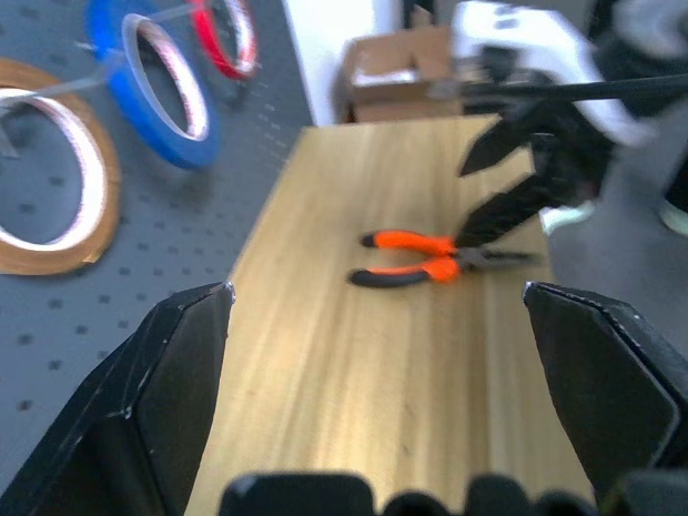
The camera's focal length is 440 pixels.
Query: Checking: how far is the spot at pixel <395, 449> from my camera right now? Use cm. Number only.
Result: 27.7
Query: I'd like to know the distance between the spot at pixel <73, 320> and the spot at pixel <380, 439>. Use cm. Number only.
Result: 19.9
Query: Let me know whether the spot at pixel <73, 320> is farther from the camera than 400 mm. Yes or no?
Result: no
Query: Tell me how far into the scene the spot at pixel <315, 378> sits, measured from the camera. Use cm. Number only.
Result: 32.4
